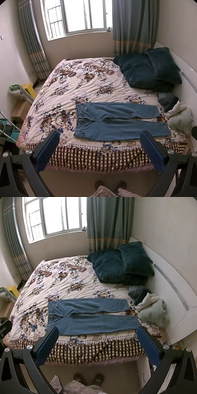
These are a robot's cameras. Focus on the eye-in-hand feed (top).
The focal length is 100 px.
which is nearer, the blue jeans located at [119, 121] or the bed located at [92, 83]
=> the blue jeans
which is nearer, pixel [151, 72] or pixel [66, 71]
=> pixel [151, 72]
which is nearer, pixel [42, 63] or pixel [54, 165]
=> pixel [54, 165]
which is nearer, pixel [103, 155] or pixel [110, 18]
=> pixel [103, 155]
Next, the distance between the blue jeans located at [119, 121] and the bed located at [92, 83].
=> ~63 cm
